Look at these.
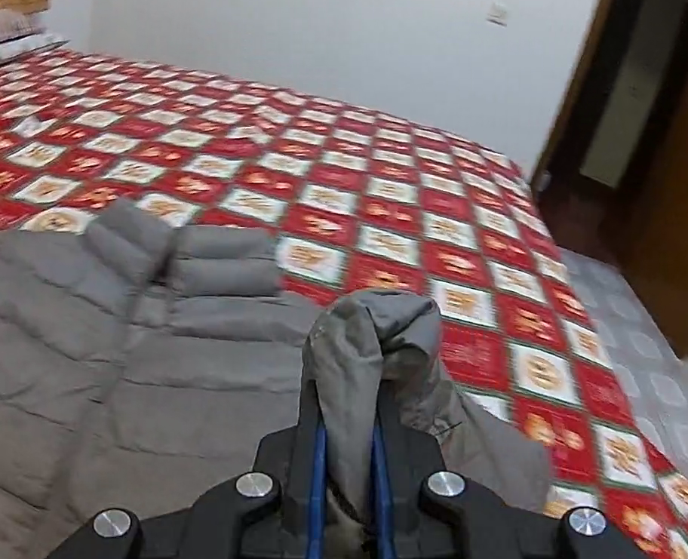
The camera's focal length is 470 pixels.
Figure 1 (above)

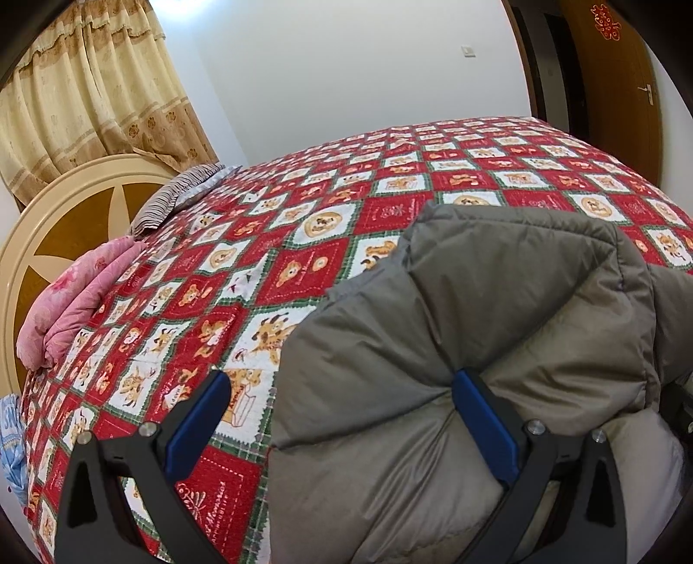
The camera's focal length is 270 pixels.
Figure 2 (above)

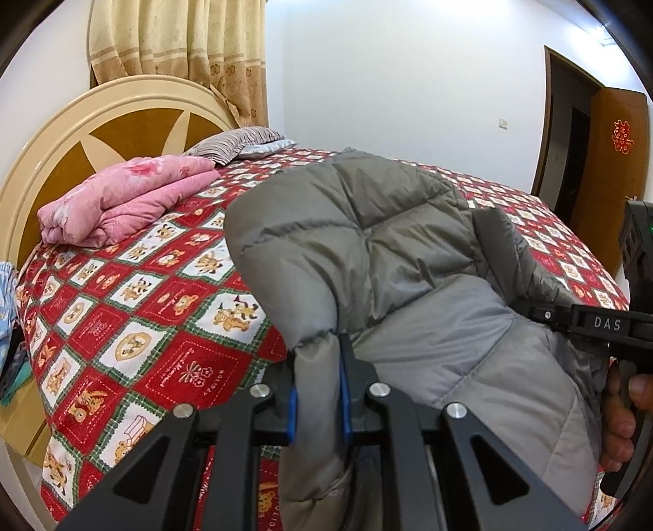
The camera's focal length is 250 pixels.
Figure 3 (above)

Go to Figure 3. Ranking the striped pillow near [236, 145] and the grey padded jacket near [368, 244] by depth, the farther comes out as the striped pillow.
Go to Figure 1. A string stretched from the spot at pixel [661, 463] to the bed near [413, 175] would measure 0.67 metres.
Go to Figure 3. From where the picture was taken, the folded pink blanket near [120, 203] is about 0.45 metres away.
